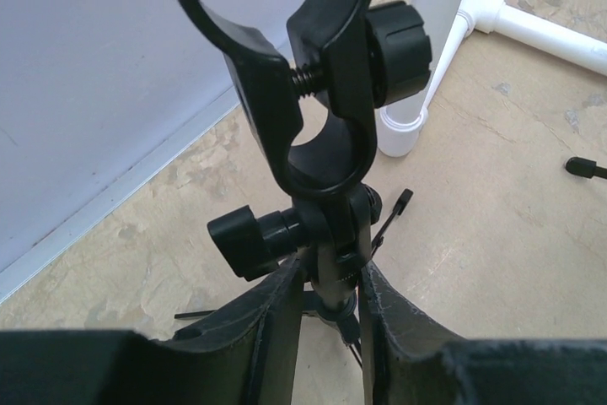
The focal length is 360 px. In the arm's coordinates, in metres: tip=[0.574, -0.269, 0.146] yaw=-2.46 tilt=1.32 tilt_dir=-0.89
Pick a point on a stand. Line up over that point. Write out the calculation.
Stand: pixel (582, 168)
Going straight down, the gripper lands at: (330, 265)
Error right in the image ~ 0.205 m
Error up in the image ~ 0.123 m
Image right, in the arm's axes = (cos(yaw), sin(yaw)) = (cos(-2.46), sin(-2.46)) = (-0.777, -0.630)
Image up, in the arm's axes = (-sin(yaw), cos(yaw)) = (0.630, -0.777)
Move = error right * image right + error up * image up = 0.205 * (-0.777, -0.630) + 0.123 * (0.630, -0.777) = (-0.082, -0.225) m
Target = tip + move = (0.574, -0.269) + (-0.082, -0.225) = (0.492, -0.494) m
Distance to move = sqrt((-0.082)**2 + (-0.225)**2) = 0.239 m
Lined up before the move (within 0.02 m)? 0.239 >= 0.02, so no
